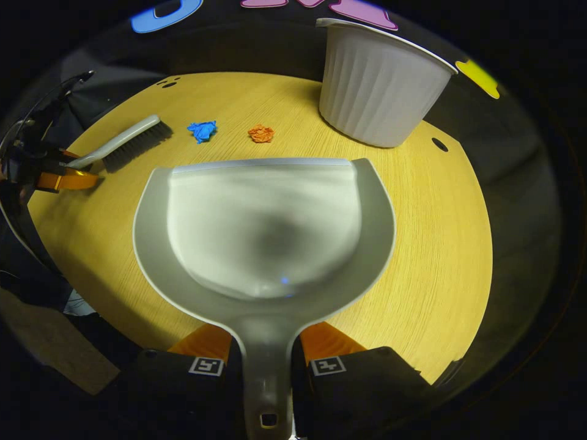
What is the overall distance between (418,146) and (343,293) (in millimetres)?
392

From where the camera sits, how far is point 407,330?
0.175 metres

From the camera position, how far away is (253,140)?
0.278 meters

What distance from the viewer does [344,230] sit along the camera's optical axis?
0.545 feet

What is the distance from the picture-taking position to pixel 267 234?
0.537 ft

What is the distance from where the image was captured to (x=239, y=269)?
0.152m

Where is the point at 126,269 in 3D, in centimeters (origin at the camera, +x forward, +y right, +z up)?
(16.5, -20.0, -6.8)

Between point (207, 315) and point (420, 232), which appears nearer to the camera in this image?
point (207, 315)

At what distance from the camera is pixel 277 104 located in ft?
1.103

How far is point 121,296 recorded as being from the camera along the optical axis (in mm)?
149

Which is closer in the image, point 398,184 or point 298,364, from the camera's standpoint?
point 298,364

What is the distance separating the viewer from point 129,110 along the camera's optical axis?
0.324 metres

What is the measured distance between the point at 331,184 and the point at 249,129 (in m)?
0.204

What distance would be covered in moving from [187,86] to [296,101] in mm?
349

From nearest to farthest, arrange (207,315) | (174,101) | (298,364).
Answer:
(298,364), (207,315), (174,101)

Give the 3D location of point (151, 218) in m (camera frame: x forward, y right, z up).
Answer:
(0.135, -0.120, 0.002)

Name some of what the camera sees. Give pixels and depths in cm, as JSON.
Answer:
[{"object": "dustpan", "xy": [265, 232], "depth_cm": 16.4}]

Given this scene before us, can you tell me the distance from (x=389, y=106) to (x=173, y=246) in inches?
12.94
